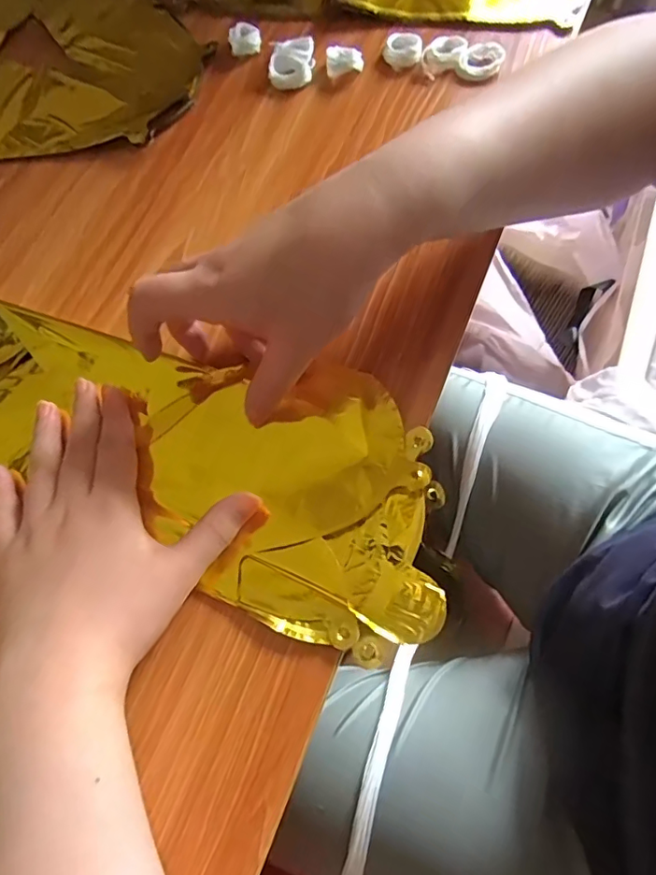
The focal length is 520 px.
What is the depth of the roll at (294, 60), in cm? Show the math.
Edges: (292, 38), (292, 90)
Actual size ≈ 4.1 cm
Size in pixels = 90 - 38 = 52 px
Distance from the camera = focal length × actual size / size in pixels = 520 × 4.1 / 52 = 41.0 cm
